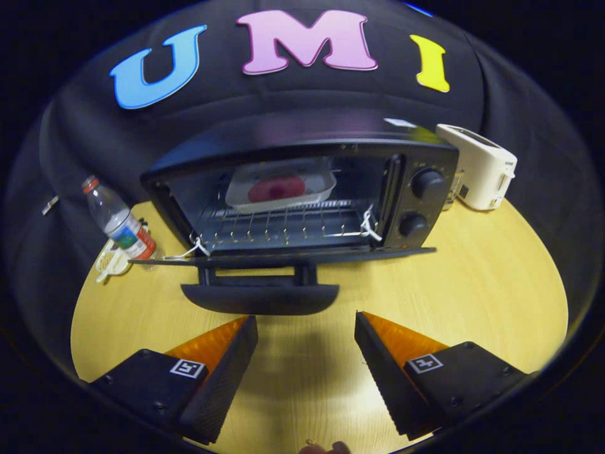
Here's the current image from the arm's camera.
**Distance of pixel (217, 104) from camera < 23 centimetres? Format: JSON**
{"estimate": false}

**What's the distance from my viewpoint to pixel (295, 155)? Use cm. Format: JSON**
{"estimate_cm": 17.5}

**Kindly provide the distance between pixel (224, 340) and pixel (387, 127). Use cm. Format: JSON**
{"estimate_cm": 29.0}

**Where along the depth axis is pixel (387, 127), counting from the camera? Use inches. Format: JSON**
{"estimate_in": 8.1}

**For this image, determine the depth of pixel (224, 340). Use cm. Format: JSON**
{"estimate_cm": 9.7}

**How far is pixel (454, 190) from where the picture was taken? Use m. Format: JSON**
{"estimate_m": 0.347}

